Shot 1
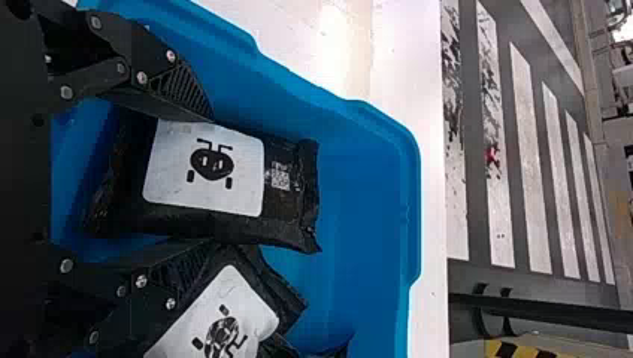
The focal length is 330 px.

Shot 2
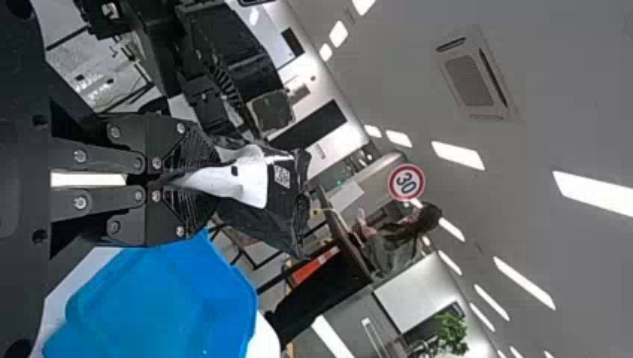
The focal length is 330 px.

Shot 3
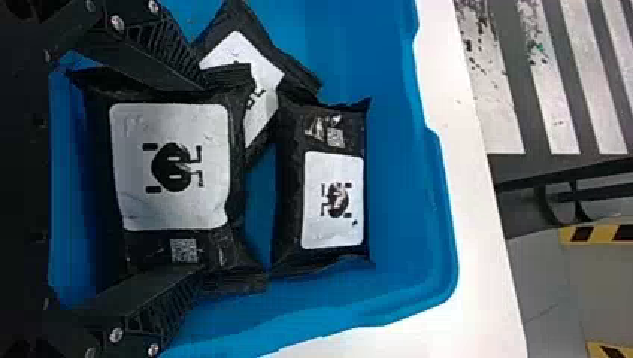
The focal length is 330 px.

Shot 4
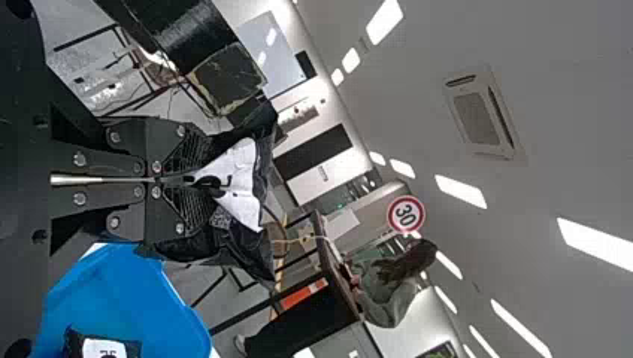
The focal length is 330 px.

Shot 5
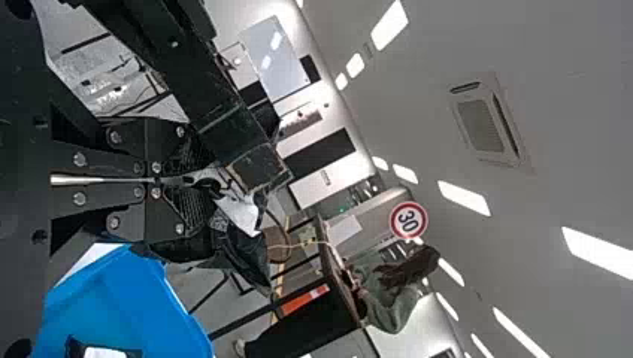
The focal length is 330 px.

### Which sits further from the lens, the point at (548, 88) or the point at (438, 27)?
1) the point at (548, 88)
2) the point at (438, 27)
2

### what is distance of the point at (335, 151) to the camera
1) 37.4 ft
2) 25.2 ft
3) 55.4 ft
2

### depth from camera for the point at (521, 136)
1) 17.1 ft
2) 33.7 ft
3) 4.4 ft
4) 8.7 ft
4

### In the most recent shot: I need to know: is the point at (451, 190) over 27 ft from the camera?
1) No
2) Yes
1

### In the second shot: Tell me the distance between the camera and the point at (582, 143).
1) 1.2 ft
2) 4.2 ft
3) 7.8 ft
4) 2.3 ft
3

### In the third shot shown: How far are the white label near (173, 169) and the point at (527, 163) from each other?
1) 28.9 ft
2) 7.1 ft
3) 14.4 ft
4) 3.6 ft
2

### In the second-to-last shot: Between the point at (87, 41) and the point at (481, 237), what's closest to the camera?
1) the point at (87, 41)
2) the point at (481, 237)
1

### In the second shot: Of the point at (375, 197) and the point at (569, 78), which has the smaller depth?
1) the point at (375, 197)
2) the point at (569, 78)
2

